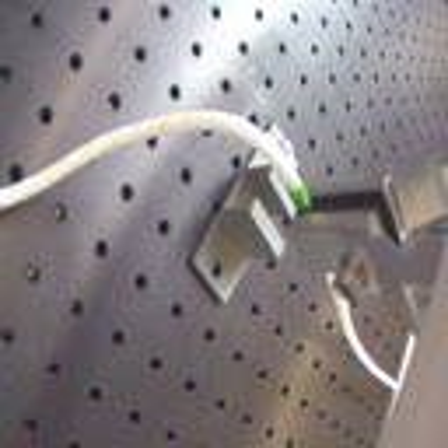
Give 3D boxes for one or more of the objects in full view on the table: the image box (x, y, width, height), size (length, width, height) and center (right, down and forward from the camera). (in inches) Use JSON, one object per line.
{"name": "metal bracket", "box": [192, 154, 106, 147], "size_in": [2.6, 1.2, 1.2], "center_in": [0.6, 0.1, 8.2]}

